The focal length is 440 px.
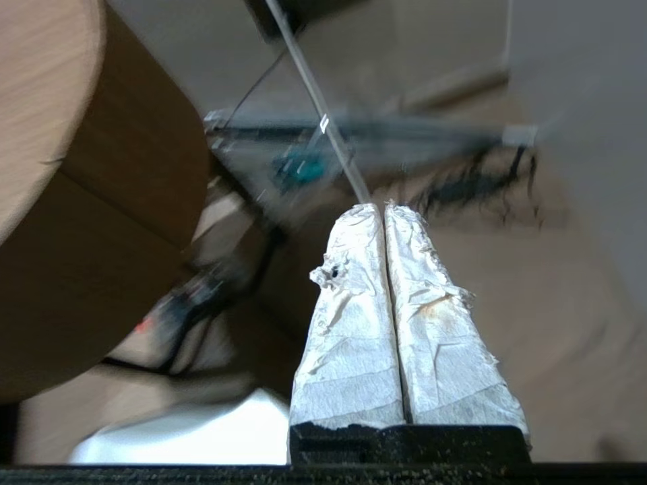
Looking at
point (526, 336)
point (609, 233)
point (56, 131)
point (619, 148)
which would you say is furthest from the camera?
point (526, 336)

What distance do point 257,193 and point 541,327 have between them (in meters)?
0.55

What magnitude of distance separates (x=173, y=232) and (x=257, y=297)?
0.50 m

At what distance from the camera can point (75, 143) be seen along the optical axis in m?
0.30

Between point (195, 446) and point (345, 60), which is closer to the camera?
point (195, 446)

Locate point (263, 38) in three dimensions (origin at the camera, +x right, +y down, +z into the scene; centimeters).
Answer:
(-9.2, -31.9, 67.6)

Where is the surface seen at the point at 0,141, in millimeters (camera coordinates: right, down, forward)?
(-233, -73, 321)

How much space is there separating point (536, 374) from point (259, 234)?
1.951ft

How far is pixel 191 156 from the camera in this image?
1.372 feet

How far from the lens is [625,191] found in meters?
0.52

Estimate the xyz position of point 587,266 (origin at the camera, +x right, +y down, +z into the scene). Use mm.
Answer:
(444, 40, 702)

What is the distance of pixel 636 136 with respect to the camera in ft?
1.49

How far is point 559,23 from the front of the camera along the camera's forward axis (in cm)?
53.5

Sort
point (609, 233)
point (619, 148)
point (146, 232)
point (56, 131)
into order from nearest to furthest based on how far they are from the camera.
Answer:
point (56, 131), point (146, 232), point (619, 148), point (609, 233)

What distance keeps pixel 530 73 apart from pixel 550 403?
538mm

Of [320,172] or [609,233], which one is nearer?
[609,233]

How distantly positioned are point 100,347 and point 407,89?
0.68 meters

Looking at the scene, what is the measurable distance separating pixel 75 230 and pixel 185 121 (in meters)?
0.16

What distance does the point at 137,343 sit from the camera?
0.93 m

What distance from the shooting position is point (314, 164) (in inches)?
31.35

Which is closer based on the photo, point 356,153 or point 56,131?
point 56,131

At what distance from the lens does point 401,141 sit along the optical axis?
32.40 inches

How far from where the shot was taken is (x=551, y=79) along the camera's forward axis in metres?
0.61
